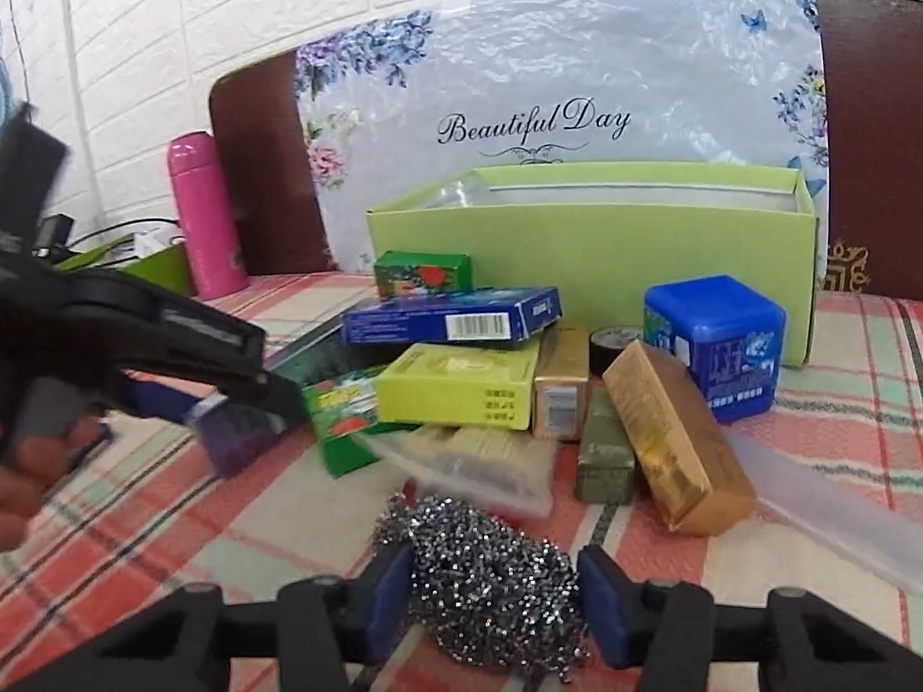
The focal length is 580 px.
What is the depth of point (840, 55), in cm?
30.4
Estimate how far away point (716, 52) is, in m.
0.345
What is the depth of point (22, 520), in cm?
16.0
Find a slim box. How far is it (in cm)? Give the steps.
Location: (604, 463)
Edge pixels: (580, 443), (631, 447)
Size in the image = sqrt((631 - 580)**2 + (447 - 443)**2) = 51 px
Physical size ~ 2.0 cm
Distance from the camera = focal length * physical size / size in the image = 580 * 2.0 / 51 = 22.7 cm
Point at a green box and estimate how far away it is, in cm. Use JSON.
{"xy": [599, 232], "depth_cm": 30.2}
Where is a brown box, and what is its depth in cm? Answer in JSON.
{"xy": [699, 485], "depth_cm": 18.9}
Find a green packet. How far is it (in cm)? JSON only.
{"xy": [340, 404], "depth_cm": 29.3}
